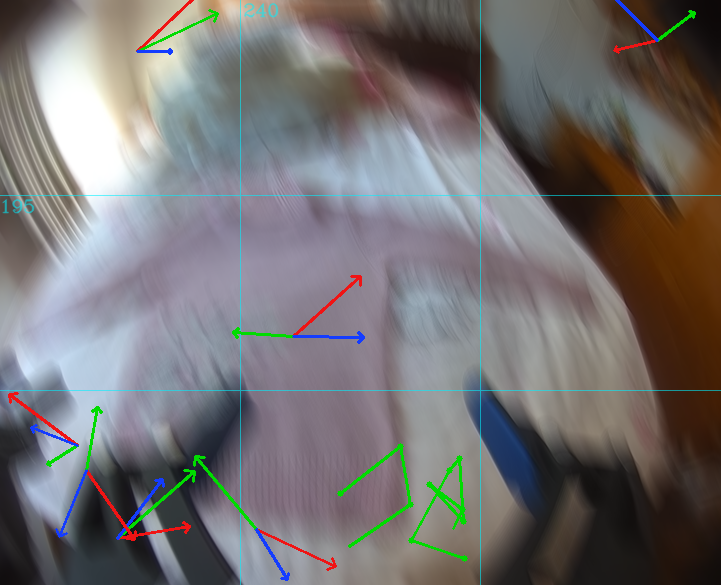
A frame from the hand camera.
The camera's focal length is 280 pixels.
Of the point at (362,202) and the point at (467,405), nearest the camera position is the point at (467,405).
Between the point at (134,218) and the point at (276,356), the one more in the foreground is the point at (276,356).
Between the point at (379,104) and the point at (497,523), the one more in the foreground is the point at (497,523).
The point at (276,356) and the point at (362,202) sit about 13.3in from each other.
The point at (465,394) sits 14.2in from the camera.
